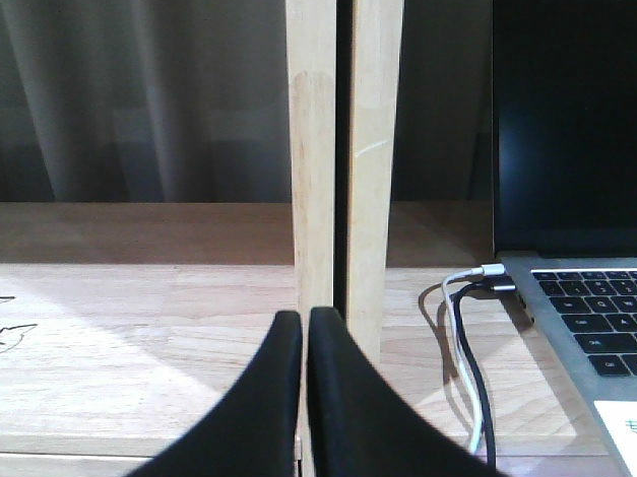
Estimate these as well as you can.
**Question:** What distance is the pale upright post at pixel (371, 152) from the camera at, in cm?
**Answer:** around 20.6 cm

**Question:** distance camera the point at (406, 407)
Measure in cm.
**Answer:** around 8.0 cm

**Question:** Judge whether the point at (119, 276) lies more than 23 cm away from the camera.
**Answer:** yes

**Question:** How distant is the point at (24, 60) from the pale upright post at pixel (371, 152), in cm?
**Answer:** around 49.9 cm

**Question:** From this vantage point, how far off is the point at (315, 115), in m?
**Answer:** around 0.195 m

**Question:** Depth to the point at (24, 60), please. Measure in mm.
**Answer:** around 534 mm

